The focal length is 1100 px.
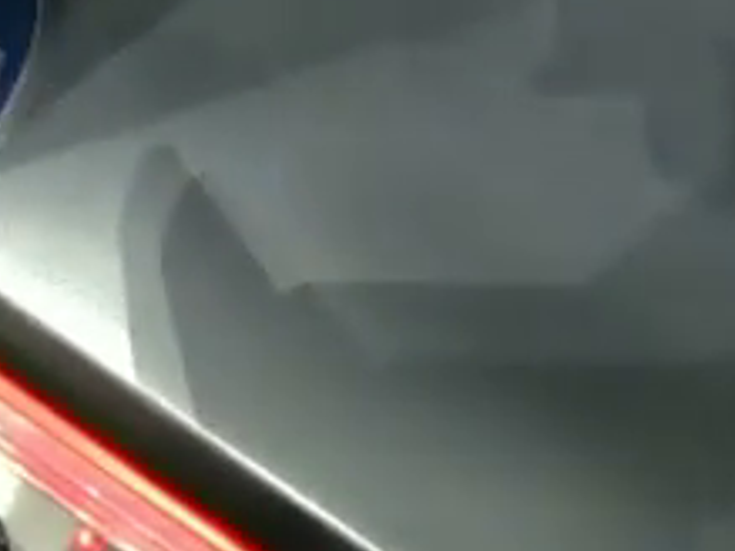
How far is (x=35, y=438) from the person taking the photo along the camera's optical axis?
0.594 feet

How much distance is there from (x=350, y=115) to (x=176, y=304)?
40mm

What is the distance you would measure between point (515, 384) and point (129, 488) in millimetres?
63

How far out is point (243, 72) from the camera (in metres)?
0.171

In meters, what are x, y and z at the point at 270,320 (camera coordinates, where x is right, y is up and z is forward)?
(-0.015, -0.007, 0.170)

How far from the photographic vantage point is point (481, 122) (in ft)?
0.561

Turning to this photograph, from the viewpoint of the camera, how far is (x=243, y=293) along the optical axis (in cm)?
17.0

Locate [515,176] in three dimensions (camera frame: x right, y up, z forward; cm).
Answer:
(2.3, 1.5, 17.1)

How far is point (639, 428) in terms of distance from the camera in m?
0.170

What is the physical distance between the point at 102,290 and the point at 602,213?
78mm

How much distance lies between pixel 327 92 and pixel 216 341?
0.138 feet

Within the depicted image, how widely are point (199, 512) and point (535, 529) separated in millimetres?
52

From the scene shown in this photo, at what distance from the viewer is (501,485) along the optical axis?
16.9 centimetres

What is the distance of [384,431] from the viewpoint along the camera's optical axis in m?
0.169

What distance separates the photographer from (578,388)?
0.559 ft

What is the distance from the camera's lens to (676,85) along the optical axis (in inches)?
6.74

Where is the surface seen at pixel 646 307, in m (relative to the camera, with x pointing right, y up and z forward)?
(0.043, -0.005, 0.170)
